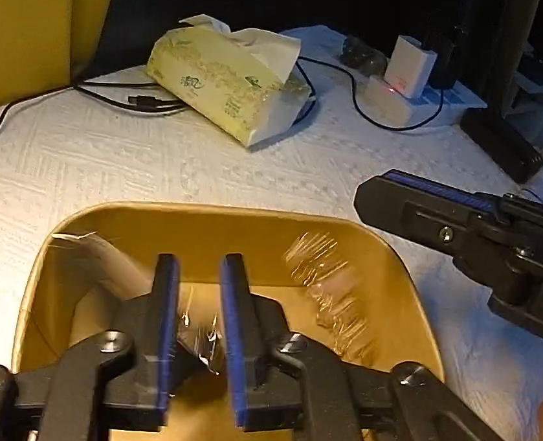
1. Where in the image do you see a tissue pack, and how far from the camera (in mm)?
(x=236, y=79), 284 millimeters
2. Find the gold tray. Give the pixel, then the depth in mm.
(x=48, y=288), 141 millimeters
3. How far is the spot at pixel (x=369, y=242) from me, looking through this camera? (Unit: mm) Just the number.
199
